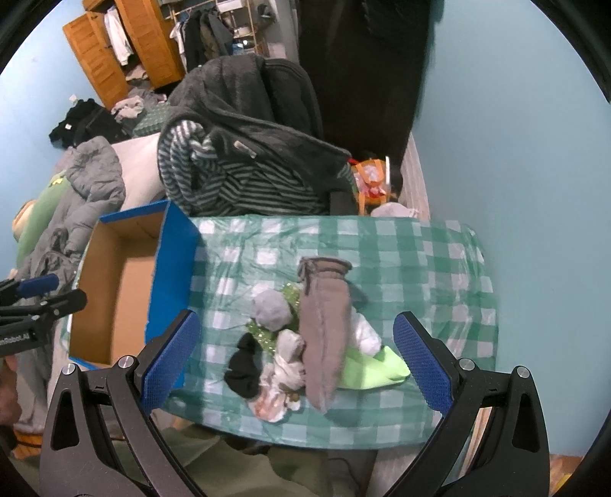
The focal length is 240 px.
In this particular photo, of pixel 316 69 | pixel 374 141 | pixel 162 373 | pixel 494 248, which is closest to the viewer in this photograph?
pixel 162 373

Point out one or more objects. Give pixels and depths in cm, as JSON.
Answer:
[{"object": "small bench", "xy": [420, 267], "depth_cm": 36.1}, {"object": "lime-green flat cloth", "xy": [374, 369], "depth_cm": 28.7}, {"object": "grey rolled sock", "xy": [269, 310], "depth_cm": 31.4}, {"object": "black balled sock", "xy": [242, 367], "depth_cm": 30.2}, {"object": "long taupe fleece mitten", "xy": [325, 328], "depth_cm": 26.3}]

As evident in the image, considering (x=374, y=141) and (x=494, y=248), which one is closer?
(x=494, y=248)

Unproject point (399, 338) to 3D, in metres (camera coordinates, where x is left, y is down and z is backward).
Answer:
(-0.051, 0.045, -0.101)

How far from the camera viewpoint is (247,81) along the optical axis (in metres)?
0.45

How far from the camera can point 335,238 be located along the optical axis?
40.8cm

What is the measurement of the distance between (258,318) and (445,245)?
34.7 cm

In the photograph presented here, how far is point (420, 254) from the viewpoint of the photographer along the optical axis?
0.37 meters

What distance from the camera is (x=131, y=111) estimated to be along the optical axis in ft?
4.70

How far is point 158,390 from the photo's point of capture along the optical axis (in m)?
0.07

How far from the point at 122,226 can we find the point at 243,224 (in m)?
0.28

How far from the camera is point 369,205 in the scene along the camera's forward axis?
910 mm

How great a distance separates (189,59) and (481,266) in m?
2.46

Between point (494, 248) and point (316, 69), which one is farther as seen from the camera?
point (316, 69)

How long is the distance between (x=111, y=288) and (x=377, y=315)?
0.55 metres

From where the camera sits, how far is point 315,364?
256mm

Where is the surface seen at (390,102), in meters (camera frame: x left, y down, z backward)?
(-0.405, -0.621, -0.815)

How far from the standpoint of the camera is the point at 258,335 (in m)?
0.34
